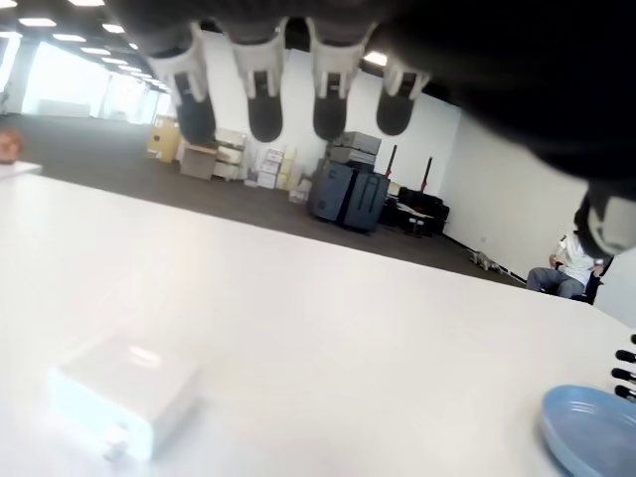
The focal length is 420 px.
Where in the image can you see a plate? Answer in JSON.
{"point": [587, 428]}
